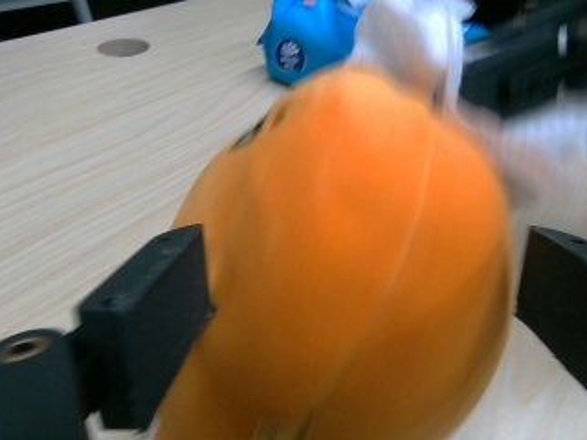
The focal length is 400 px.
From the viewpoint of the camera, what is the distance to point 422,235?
90 mm

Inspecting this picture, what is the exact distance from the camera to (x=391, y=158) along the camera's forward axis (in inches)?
3.65

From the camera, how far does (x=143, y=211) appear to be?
25.2cm

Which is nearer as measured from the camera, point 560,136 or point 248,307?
point 248,307

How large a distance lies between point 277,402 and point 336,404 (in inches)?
0.56

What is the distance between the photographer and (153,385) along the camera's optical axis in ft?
0.222

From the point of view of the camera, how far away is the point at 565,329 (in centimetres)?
8.0

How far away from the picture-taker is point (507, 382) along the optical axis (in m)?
0.176

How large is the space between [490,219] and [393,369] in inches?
1.73

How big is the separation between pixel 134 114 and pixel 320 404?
0.301m

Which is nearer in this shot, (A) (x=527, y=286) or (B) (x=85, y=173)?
(A) (x=527, y=286)

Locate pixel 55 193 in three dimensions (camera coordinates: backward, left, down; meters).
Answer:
(-0.262, 0.148, -0.017)

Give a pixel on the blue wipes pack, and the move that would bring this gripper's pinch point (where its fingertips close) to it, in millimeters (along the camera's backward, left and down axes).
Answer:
(305,41), offset (-222, 9, -158)

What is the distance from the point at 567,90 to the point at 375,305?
95 millimetres

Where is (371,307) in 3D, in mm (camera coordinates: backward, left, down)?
(-90, -18, 20)

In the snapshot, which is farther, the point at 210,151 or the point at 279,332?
the point at 210,151

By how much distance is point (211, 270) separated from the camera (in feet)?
0.305

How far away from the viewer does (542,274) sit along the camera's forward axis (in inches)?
3.47
